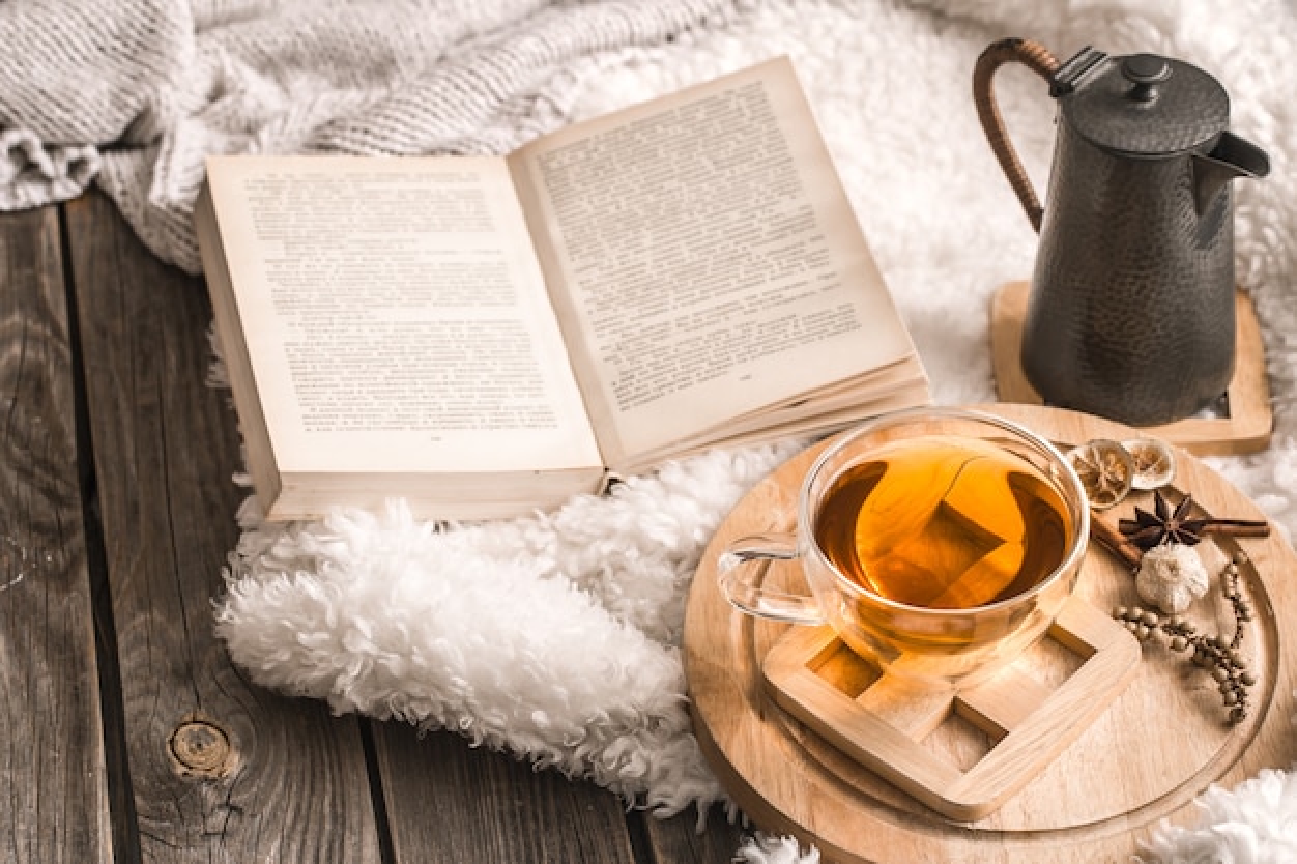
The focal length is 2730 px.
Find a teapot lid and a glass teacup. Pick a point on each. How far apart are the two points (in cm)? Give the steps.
Teapot lid: at (1140, 102), depth ≈ 98.9 cm
Glass teacup: at (929, 545), depth ≈ 96.4 cm
Offset in the image plane ≈ 17.8 cm
Depth offset = 98.9 − 96.4 = 2.5 cm
Total distance = √(offset in the image plane² + depth offset²) = √(17.8² + 2.5²) = 18.0 cm
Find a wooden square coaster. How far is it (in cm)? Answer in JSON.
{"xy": [987, 707], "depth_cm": 94.6}
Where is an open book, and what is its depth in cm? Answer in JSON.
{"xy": [550, 307], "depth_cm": 110.7}
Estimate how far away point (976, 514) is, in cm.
97.0
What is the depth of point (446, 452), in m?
1.04
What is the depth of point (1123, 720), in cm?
95.2
